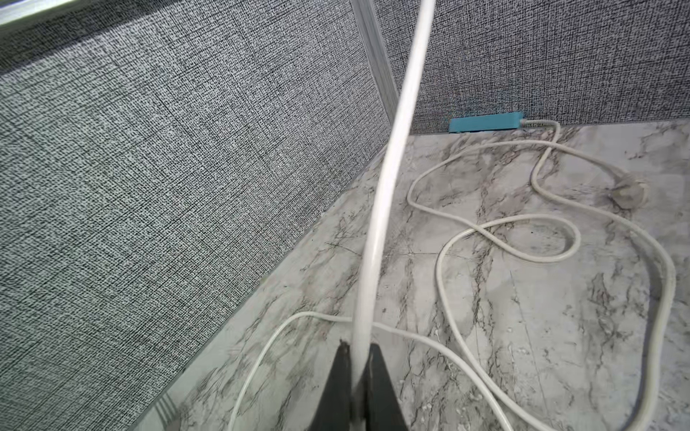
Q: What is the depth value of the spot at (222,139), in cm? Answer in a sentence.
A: The spot at (222,139) sits 45.9 cm from the camera.
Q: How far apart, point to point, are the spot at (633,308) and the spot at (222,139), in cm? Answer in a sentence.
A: The actual distance between the spot at (633,308) and the spot at (222,139) is close to 61.3 cm.
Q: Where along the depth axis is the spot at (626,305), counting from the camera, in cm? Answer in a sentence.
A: The spot at (626,305) sits 24.2 cm from the camera.
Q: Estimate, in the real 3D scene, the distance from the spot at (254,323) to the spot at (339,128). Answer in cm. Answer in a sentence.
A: The segment joining the spot at (254,323) and the spot at (339,128) has a length of 46.6 cm.
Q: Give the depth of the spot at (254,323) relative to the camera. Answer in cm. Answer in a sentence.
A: The camera depth at the spot at (254,323) is 42.9 cm.
